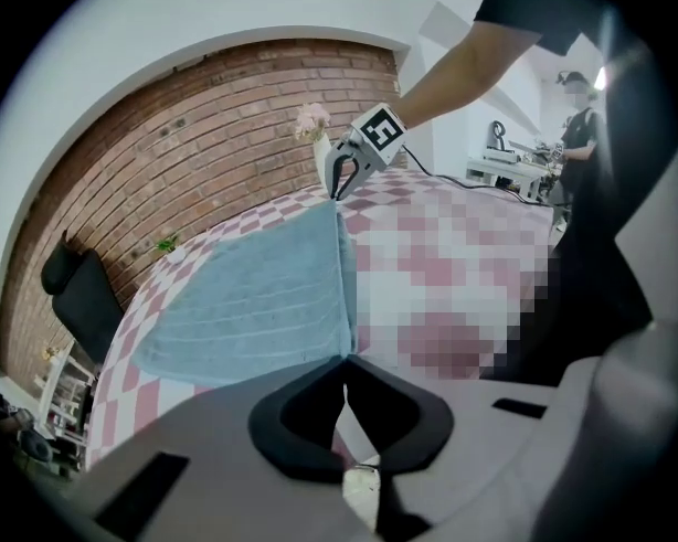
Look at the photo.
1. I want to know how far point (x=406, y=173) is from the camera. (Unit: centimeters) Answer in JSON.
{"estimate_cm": 61.5}
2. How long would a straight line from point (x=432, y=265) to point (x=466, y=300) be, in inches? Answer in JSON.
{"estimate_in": 2.5}
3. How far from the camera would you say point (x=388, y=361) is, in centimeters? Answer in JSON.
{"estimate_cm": 13.3}
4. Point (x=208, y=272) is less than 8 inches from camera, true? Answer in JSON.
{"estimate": false}
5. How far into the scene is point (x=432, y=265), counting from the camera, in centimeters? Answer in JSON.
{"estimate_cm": 19.6}
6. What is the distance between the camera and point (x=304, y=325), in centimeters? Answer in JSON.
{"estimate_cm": 15.2}
